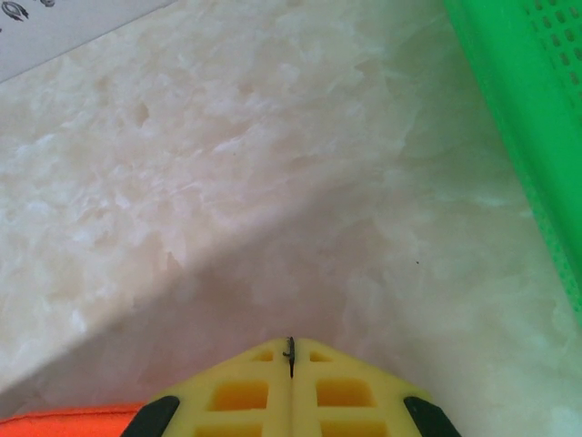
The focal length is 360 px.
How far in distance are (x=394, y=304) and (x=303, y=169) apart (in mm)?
91

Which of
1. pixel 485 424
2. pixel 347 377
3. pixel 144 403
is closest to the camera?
pixel 347 377

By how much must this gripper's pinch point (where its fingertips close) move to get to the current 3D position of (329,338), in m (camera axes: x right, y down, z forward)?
(0.020, 0.026, 0.096)

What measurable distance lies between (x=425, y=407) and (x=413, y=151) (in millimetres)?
162

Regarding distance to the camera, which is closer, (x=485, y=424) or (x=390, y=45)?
(x=485, y=424)

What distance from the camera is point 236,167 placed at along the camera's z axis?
0.22 meters

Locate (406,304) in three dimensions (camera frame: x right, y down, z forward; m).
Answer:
(0.059, 0.042, 0.184)

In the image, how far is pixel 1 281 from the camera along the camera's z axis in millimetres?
253

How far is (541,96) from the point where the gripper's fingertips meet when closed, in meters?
0.10

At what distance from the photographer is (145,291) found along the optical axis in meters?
0.22

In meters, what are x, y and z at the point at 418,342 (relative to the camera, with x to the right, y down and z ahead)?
(0.064, 0.060, 0.178)

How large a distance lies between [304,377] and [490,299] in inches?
5.55

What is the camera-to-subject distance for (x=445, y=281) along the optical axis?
181 millimetres

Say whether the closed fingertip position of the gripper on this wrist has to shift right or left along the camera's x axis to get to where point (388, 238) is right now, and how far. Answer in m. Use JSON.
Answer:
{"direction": "right", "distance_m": 0.052}

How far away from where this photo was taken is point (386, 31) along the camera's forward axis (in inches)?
8.61

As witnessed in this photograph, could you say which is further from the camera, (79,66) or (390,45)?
(79,66)

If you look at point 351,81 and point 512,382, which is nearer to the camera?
point 512,382

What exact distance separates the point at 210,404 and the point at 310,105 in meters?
0.19

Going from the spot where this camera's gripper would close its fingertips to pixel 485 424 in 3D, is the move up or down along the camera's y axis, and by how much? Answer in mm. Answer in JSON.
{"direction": "down", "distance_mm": 59}

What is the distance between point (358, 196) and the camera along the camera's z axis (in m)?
0.20

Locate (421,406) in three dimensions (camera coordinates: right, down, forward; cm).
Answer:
(2.2, 3.1, 6.0)

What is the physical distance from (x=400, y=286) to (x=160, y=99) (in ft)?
0.66

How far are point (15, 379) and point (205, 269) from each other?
5.90 inches

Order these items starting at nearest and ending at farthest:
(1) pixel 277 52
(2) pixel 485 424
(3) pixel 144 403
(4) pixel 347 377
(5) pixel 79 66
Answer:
(4) pixel 347 377 < (2) pixel 485 424 < (3) pixel 144 403 < (1) pixel 277 52 < (5) pixel 79 66

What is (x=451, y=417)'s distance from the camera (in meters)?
0.17

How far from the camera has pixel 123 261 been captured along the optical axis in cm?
23.1

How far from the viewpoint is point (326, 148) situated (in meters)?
0.21
